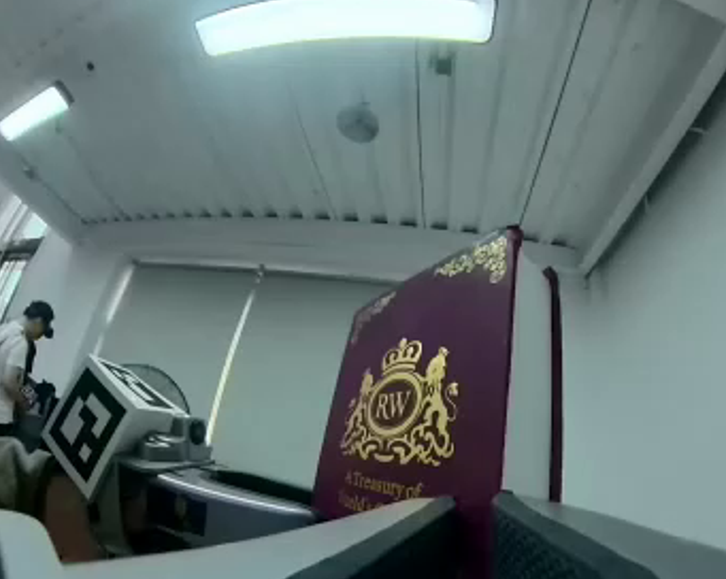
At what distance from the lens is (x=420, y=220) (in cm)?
239.9

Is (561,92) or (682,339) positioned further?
(561,92)

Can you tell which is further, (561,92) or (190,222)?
(190,222)

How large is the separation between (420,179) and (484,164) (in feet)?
1.421

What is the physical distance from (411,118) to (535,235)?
1221 millimetres

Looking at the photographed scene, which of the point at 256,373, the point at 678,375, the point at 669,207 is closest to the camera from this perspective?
the point at 678,375

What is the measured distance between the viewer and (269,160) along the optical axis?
90.29 inches

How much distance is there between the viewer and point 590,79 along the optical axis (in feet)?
3.806

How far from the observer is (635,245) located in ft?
4.977

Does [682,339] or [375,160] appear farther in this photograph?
[375,160]

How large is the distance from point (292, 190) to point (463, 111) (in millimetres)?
1380

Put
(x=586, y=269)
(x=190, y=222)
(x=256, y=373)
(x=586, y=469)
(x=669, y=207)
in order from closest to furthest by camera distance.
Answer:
(x=669, y=207) < (x=586, y=469) < (x=586, y=269) < (x=256, y=373) < (x=190, y=222)

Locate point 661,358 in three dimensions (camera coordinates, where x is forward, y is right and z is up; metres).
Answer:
(1.096, 1.429, -0.307)

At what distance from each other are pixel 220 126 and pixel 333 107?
82.5cm

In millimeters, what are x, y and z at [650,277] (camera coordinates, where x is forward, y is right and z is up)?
(1309, 1543, 123)

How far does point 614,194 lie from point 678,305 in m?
0.813

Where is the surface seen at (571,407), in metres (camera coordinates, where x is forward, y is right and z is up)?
(1.643, 1.288, -0.744)

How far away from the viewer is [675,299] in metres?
1.058

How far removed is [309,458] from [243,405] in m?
0.651

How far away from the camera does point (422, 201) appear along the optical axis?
2.250 meters

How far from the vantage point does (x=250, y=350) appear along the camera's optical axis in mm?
2577

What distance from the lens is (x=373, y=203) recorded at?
2398 mm

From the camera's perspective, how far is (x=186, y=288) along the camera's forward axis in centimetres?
304.9
